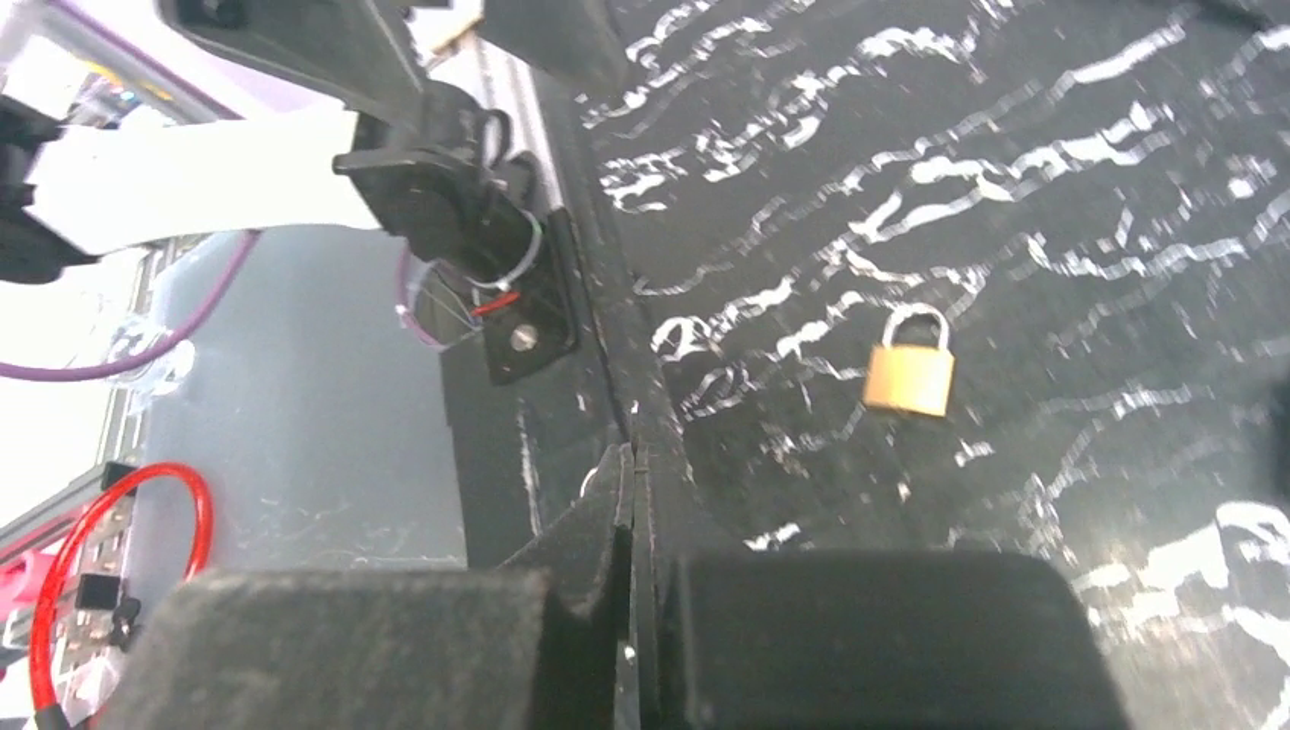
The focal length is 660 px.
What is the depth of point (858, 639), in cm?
3.2
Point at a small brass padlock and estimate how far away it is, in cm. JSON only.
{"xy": [911, 368], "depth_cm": 31.0}
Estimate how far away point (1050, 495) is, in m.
0.276
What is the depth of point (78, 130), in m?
0.393
